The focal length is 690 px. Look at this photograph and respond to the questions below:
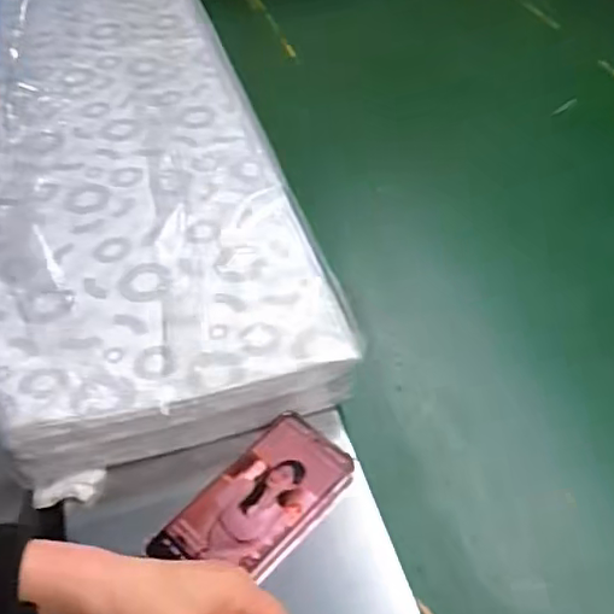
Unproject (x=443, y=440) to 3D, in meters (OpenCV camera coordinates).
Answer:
(0.122, 0.119, 0.613)

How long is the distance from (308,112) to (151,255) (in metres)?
0.633

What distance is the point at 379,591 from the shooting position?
19.77 inches

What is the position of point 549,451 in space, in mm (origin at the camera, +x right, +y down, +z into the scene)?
(226, 135, 636)

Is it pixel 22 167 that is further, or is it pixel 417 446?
pixel 22 167

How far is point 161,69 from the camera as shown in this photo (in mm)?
899

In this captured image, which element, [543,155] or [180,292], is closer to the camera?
[180,292]

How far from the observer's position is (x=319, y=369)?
0.571 meters

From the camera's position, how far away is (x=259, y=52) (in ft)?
3.963

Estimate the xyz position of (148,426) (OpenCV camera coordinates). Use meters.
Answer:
(-0.124, 0.094, 0.546)

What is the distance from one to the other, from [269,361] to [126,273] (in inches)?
7.00

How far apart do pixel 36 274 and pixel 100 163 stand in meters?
0.177

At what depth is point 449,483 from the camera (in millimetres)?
593

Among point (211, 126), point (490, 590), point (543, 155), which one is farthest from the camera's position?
point (543, 155)

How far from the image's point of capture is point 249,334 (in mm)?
585

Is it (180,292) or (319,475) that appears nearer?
(319,475)

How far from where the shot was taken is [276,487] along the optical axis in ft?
1.797

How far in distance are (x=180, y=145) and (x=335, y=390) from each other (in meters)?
0.354

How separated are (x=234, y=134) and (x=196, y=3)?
1.101 ft

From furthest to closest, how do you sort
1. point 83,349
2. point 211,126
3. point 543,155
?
point 543,155, point 211,126, point 83,349

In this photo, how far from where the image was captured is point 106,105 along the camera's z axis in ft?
2.799

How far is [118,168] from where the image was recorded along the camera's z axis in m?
0.755

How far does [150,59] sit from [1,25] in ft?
0.782
